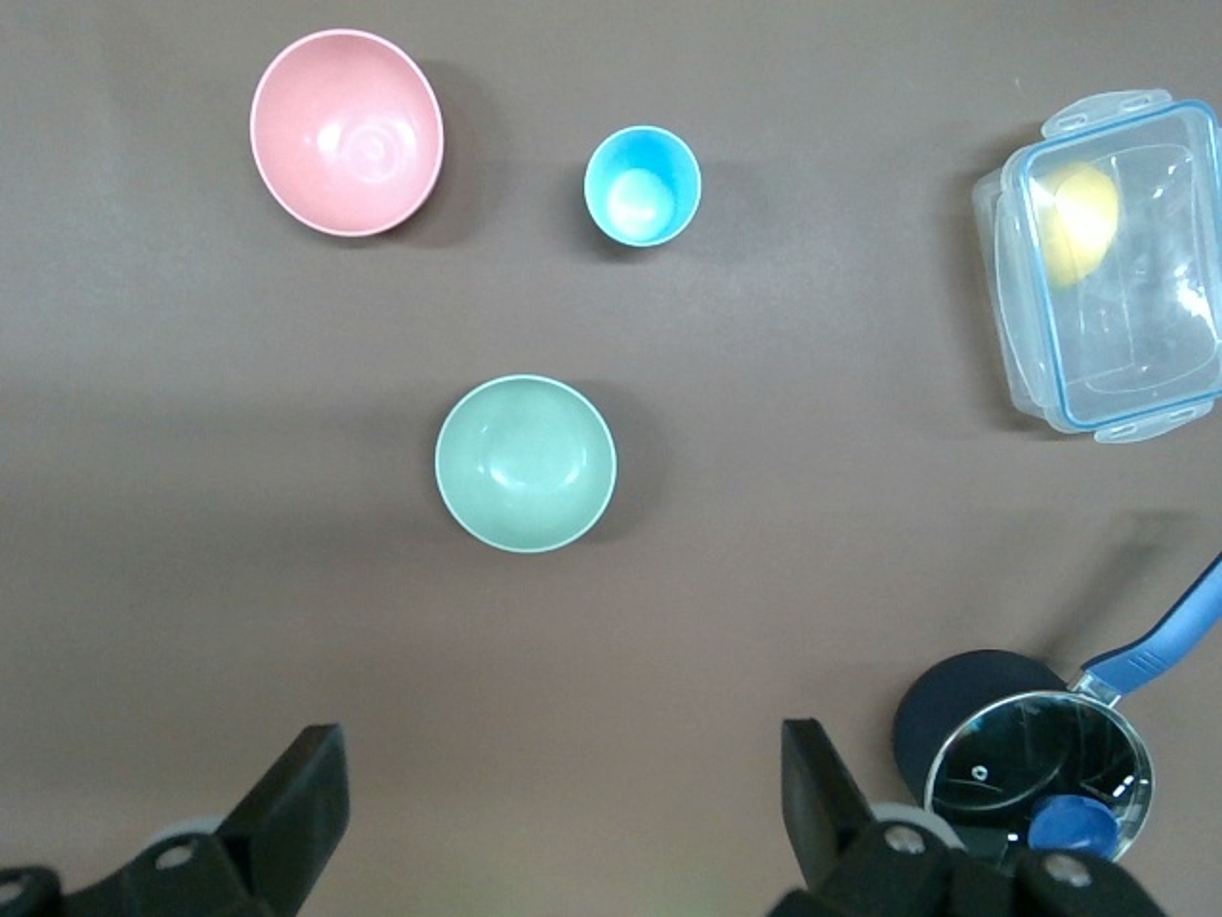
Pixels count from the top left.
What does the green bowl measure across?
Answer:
13.5 centimeters
